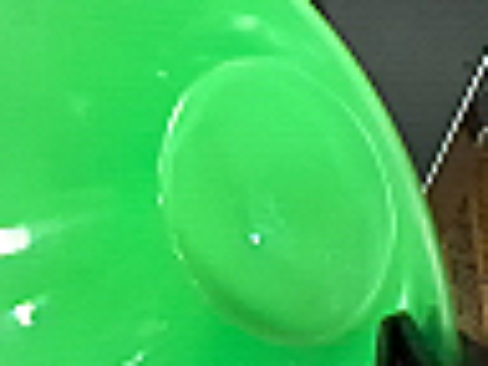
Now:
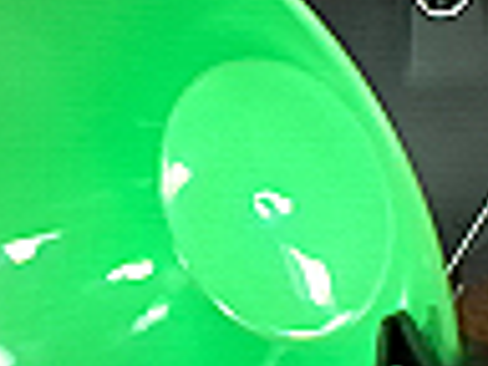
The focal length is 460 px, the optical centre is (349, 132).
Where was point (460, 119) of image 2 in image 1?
out of view
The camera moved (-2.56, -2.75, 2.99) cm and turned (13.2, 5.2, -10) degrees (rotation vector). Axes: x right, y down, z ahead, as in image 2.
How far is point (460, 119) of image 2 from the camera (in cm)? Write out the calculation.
Same point in image 1: out of view, so can't triangulate
Depth ≈ 44.4 cm
